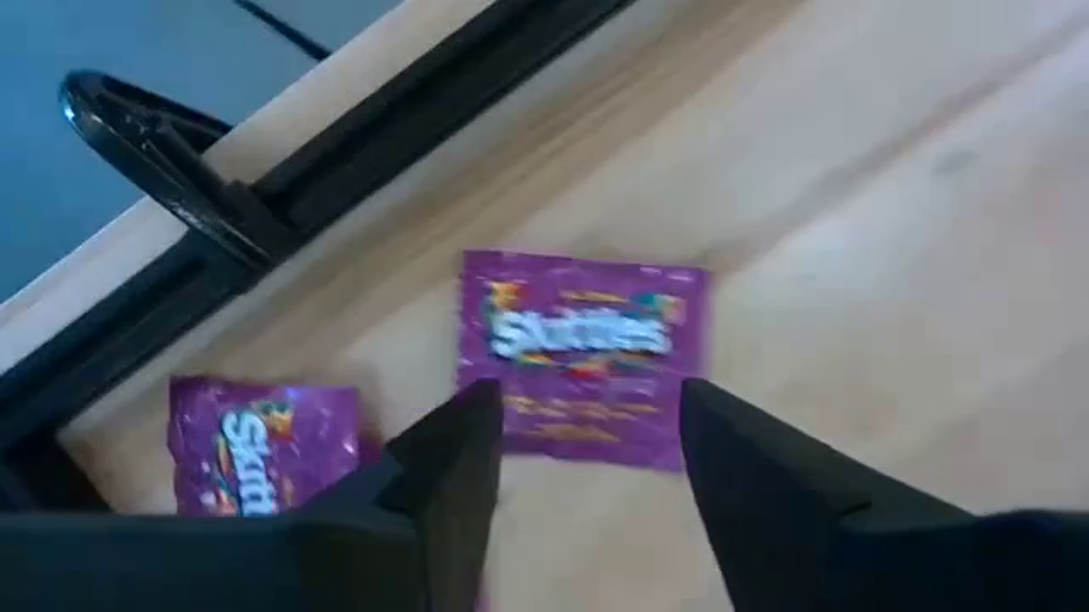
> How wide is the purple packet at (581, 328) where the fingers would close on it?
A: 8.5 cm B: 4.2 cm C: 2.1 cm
A
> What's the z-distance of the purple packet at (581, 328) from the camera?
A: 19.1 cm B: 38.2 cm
A
